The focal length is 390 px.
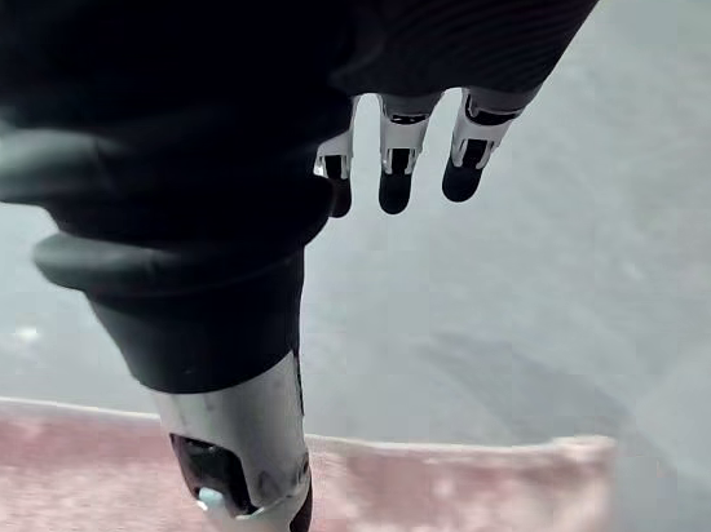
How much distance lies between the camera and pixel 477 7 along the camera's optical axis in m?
0.055

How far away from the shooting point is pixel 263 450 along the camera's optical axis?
6.7 centimetres

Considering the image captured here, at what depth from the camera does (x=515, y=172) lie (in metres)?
0.310

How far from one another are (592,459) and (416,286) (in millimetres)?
148

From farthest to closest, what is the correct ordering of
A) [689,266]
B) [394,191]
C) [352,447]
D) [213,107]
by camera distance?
1. [689,266]
2. [352,447]
3. [394,191]
4. [213,107]

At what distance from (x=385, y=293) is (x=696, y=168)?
1.017ft

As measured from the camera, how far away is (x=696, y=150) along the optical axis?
0.362 m

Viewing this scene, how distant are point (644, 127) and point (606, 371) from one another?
9.09 inches

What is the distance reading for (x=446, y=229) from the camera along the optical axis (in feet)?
0.912

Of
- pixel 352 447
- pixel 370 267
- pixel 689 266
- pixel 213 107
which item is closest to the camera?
pixel 213 107

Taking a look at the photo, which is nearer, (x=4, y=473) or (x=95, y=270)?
(x=95, y=270)

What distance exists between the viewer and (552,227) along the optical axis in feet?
0.976

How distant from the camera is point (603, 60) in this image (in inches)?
15.07

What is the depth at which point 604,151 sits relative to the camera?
1.108 ft

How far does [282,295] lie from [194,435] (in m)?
0.028

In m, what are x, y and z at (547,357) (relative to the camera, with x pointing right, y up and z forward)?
(0.124, -0.059, 0.257)

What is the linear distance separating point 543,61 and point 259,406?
80 mm

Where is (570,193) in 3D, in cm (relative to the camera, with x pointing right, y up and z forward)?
(16.6, 5.6, 31.4)

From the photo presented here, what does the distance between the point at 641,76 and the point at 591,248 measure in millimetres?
208

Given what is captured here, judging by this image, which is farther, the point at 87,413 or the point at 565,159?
the point at 565,159

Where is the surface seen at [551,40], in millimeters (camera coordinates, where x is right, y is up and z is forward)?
(33, 38, 69)

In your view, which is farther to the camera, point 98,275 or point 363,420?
point 363,420

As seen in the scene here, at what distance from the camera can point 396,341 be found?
0.788 ft
